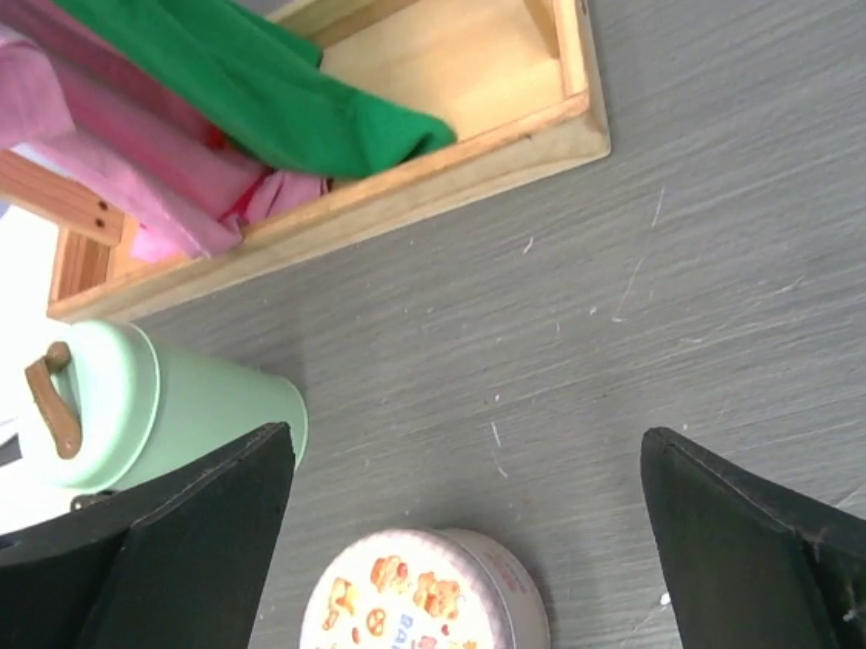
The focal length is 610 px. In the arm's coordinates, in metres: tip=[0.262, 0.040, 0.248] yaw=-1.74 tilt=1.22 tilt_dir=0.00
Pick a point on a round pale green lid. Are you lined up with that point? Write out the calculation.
Round pale green lid: pixel (109, 382)
Spot straight below the gripper: (649, 509)
Gap right in the picture: about -0.273 m
Gap up in the picture: about 0.071 m
Picture right, in the arm's axes = (cos(yaw), sin(yaw)) = (cos(-1.74), sin(-1.74)) = (-0.168, -0.986)
Picture up, in the arm's axes = (-sin(yaw), cos(yaw)) = (0.986, -0.168)
Move = gap right * picture right + gap up * picture up = -0.273 * (-0.168, -0.986) + 0.071 * (0.986, -0.168) = (0.116, 0.257) m
Goal = tip + move = (0.262, 0.040) + (0.116, 0.257) = (0.378, 0.297) m
Length of the move = sqrt(0.116^2 + 0.257^2) = 0.282 m
Lined up (within 0.02 m)? 0.282 >= 0.02, so no
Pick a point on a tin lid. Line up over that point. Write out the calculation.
Tin lid: pixel (408, 648)
Spot straight below the gripper: (649, 509)
Gap right in the picture: about -0.121 m
Gap up in the picture: about -0.073 m
Picture right, in the arm's axes = (cos(yaw), sin(yaw)) = (cos(-1.74), sin(-1.74)) = (-0.168, -0.986)
Picture up, in the arm's axes = (-sin(yaw), cos(yaw)) = (0.986, -0.168)
Move = gap right * picture right + gap up * picture up = -0.121 * (-0.168, -0.986) + (-0.073) * (0.986, -0.168) = (-0.052, 0.132) m
Goal = tip + move = (0.262, 0.040) + (-0.052, 0.132) = (0.210, 0.172) m
Length of the move = sqrt((-0.052)^2 + 0.132^2) = 0.142 m
Lined up before moving (within 0.02 m)? 0.142 >= 0.02, so no
